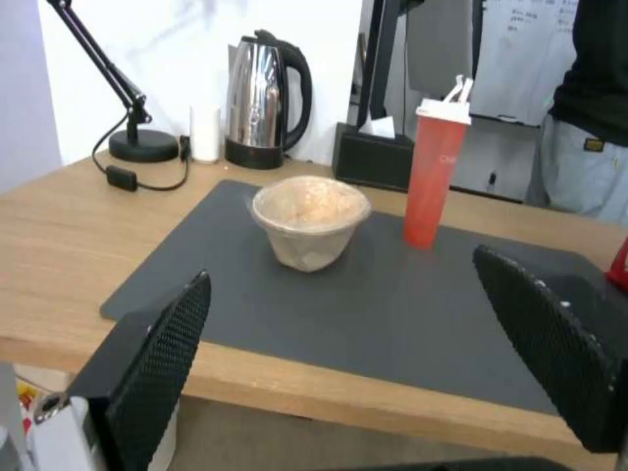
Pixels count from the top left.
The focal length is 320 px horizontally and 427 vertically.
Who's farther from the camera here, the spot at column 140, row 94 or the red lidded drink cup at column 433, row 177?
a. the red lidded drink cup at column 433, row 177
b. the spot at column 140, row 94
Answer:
b
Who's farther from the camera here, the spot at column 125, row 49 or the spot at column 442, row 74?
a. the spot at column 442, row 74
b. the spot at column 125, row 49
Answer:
a
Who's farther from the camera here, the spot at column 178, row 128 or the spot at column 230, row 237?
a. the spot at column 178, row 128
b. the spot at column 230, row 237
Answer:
a
